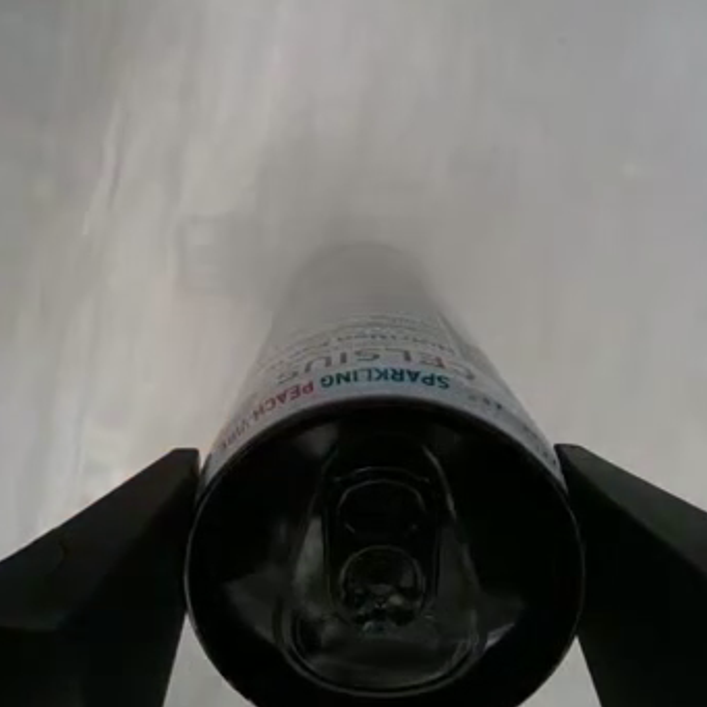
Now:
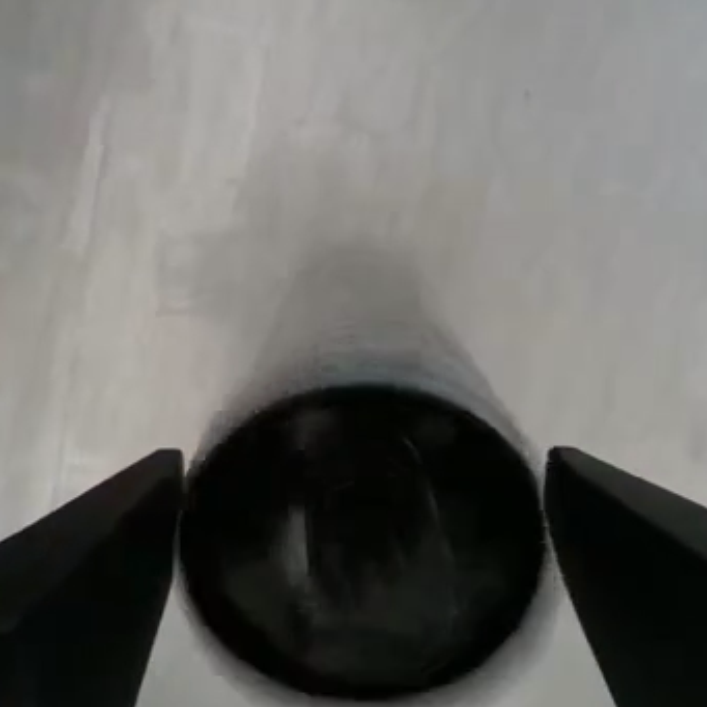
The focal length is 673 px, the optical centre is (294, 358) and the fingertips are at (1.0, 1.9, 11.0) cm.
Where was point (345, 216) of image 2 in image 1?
[359, 192]
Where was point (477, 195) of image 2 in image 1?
[492, 171]
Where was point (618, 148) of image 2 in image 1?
[639, 124]
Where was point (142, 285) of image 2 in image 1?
[165, 253]
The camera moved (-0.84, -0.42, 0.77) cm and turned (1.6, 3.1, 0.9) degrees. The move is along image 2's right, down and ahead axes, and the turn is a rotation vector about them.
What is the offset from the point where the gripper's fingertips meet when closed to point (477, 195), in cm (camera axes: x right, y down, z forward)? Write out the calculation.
Match in image 1: (492, 171)
Lens distortion: small
With the camera's turn undone = (492, 171) rotated by (-1.6, -3.1, -0.9) degrees = (449, 191)
Disparity in x = 449 - 477 = -28 px
Pixels from centre = 449 - 294 = 155 px
Depth = (focal length · move right - pixels from centre · move ahead) / disparity = (673 · (-0.84) - 155 · 0.77) / (-28) = (-565.32 - 119.35) / (-28) = -684.67 / (-28) = 24.5 cm
Right of the camera = (x - centre x) · depth / focal length = (477 - 294) · 24.5 / 673 = 6.7 cm
Down from the camera = (y - centre y) · depth / focal length = (195 - 358) · 24.5 / 673 = -5.9 cm
From the fingertips = (right, down, depth) - fingertips = (6.7, -5.9, 24.5) - (1.0, 1.9, 11.0) = (5.7, -7.8, 13.5) cm
Would the fingertips close on that exact spot? no
